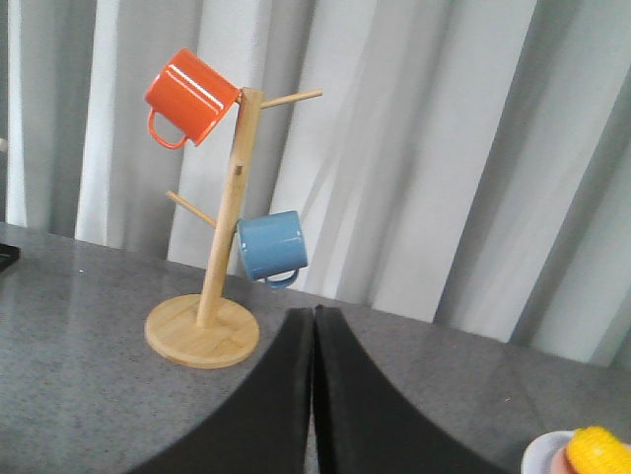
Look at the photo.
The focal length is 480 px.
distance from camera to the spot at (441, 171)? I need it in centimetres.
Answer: Depth: 64.6 centimetres.
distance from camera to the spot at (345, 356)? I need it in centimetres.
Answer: Depth: 8.8 centimetres.
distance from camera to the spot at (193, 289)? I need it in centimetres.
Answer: Depth: 66.5 centimetres.
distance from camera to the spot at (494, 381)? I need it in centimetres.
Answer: Depth: 63.6 centimetres.
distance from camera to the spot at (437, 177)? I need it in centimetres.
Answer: Depth: 65.0 centimetres.
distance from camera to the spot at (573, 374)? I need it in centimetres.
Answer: Depth: 70.4 centimetres.
